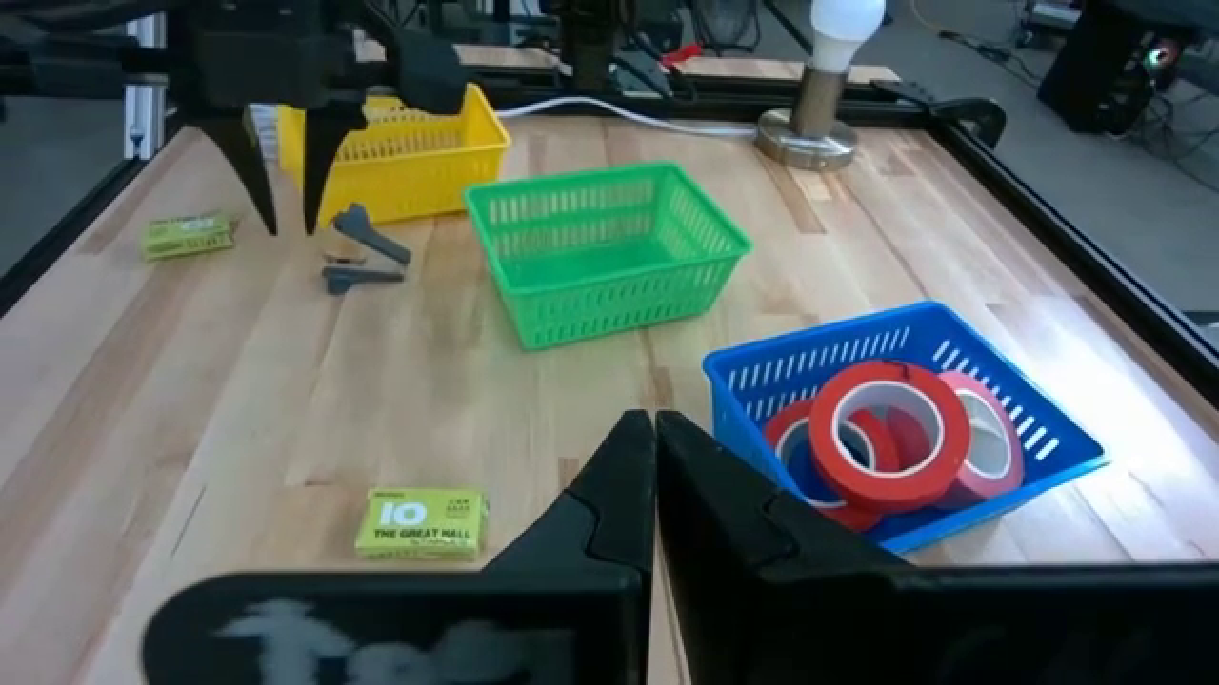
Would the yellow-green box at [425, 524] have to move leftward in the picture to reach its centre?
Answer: no
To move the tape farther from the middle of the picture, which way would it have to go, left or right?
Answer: right
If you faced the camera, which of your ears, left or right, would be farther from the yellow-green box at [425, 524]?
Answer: left
